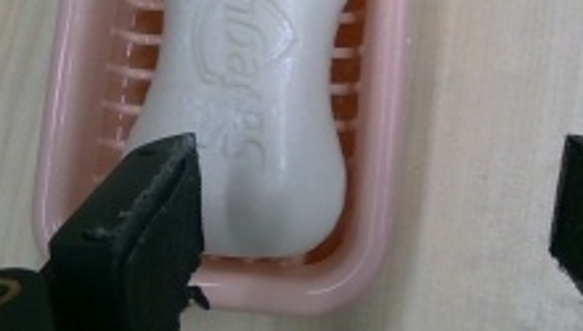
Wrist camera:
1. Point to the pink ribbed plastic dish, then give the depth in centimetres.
(67, 149), 14.3 cm
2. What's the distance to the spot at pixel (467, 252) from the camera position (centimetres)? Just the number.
16.0
